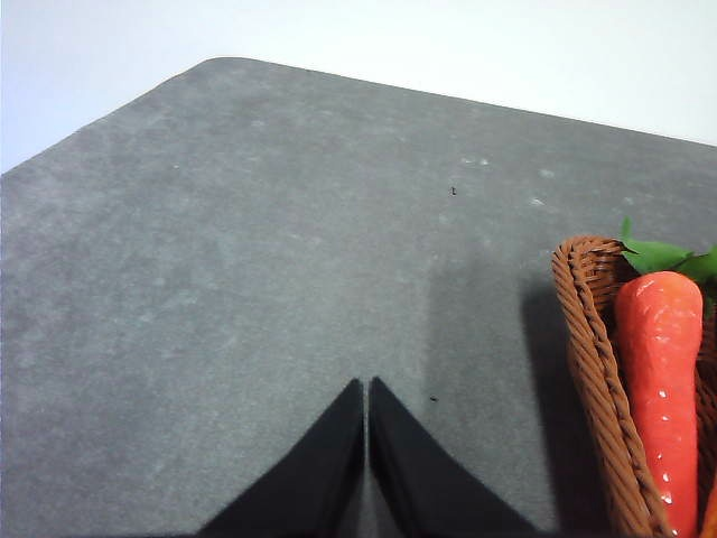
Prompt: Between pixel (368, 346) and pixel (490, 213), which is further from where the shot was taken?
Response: Pixel (490, 213).

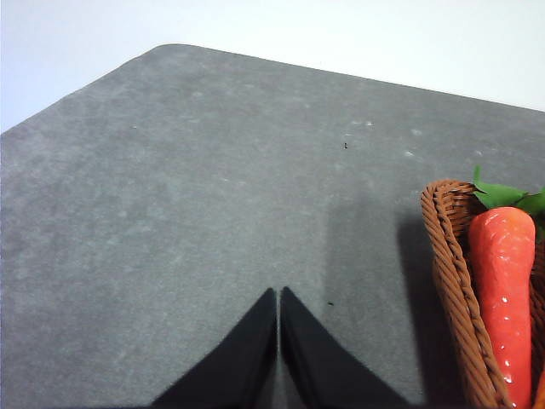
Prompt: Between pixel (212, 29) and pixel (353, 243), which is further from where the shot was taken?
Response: Pixel (212, 29).

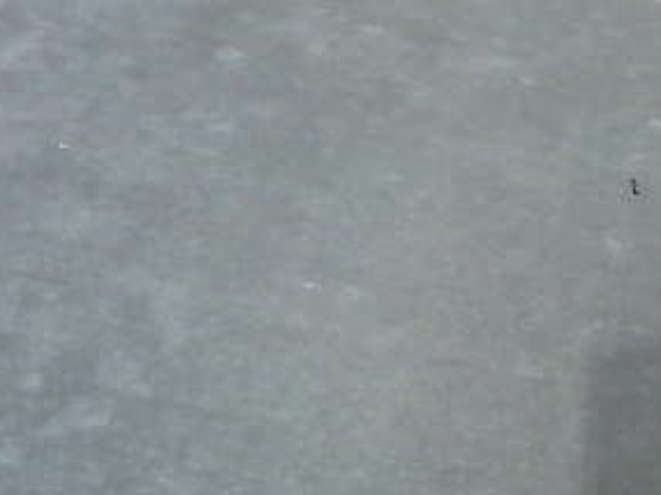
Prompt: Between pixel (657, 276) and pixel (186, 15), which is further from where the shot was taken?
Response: Pixel (186, 15).

